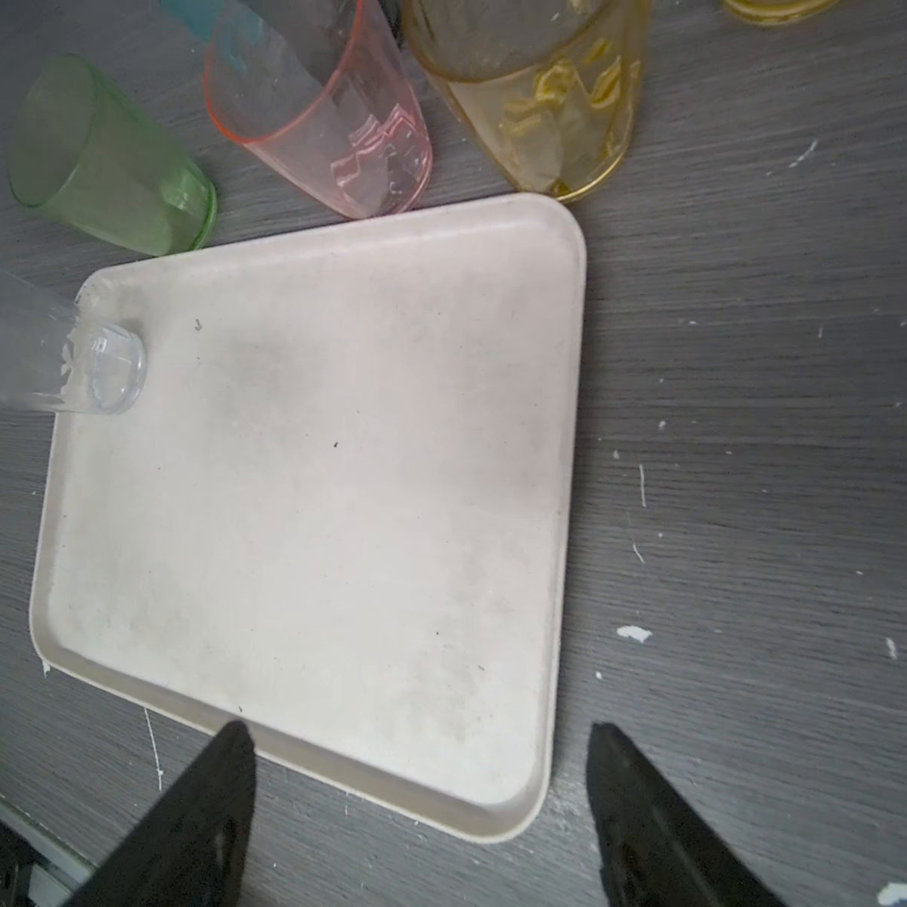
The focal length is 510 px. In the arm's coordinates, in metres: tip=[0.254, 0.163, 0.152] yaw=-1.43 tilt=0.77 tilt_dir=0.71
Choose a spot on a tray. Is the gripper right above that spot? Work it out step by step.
Tray: pixel (326, 485)
Where the gripper would land: (588, 635)
Gap right in the picture ≈ -0.135 m
Gap up in the picture ≈ 0.066 m
Picture right, in the arm's axes = (cos(yaw), sin(yaw)) = (cos(-1.43), sin(-1.43)) = (0.140, -0.990)
Picture up, in the arm's axes = (-sin(yaw), cos(yaw)) = (0.990, 0.140)
Move = gap right × picture right + gap up × picture up = -0.135 × (0.140, -0.990) + 0.066 × (0.990, 0.140) = (0.046, 0.143) m
New position = tip + move = (0.254, 0.163) + (0.046, 0.143) = (0.300, 0.306) m
Length of the move = √(0.046² + 0.143²) = 0.150 m
Lined up (within 0.02 m)? 0.150 ≥ 0.02, so no
